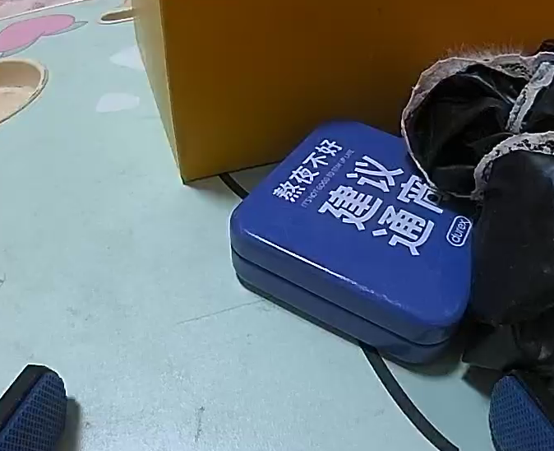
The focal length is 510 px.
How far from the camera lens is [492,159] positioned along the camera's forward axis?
0.114 m

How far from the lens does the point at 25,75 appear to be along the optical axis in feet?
0.793

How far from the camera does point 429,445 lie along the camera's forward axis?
0.109 meters

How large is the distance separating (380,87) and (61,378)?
13.4 centimetres

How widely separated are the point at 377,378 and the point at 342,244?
0.035m

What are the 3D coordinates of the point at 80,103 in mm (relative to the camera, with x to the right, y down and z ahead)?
(-89, -55, 214)

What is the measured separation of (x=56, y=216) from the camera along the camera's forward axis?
162 mm

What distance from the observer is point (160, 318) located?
135 millimetres

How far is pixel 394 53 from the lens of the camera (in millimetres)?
160

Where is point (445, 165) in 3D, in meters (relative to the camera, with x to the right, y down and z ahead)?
(0.047, -0.017, 0.136)

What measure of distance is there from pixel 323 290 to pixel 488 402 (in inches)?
2.07

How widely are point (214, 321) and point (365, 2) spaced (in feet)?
0.342

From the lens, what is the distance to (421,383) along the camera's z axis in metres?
0.122

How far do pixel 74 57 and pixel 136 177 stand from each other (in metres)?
0.119

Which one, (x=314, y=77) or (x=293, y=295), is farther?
(x=314, y=77)

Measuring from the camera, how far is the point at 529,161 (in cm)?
10.4

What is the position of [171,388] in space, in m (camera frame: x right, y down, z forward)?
(-0.026, 0.040, 0.120)

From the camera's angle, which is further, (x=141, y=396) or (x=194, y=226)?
(x=194, y=226)

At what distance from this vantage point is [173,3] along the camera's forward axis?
0.129 m

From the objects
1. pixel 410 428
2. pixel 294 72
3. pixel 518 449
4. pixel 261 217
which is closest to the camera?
pixel 518 449

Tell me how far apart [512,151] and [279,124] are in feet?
0.271

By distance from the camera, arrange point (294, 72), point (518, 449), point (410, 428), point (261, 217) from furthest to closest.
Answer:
point (294, 72)
point (261, 217)
point (410, 428)
point (518, 449)

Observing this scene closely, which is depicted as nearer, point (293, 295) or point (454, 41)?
point (293, 295)
